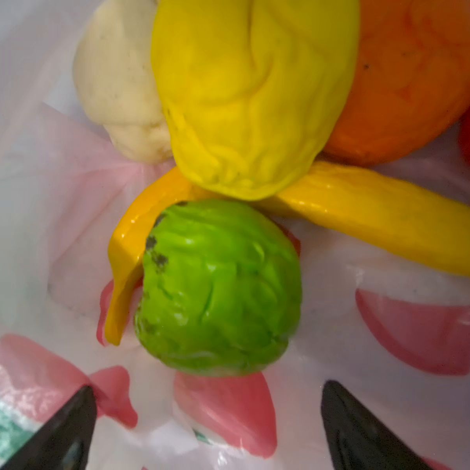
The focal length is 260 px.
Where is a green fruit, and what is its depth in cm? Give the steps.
Location: (218, 314)
Endpoints: (144, 277), (301, 300)
Size in pixels = √((301 - 144)² + (300 - 277)²) = 159 px
Physical size ≈ 5.8 cm
Distance from the camera = focal length × physical size / size in pixels = 260 × 5.8 / 159 = 9.5 cm
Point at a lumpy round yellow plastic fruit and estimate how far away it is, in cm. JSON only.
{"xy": [255, 62], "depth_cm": 7.0}
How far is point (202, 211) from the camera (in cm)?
9.4
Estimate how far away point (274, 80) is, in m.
0.07
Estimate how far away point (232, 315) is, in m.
0.09
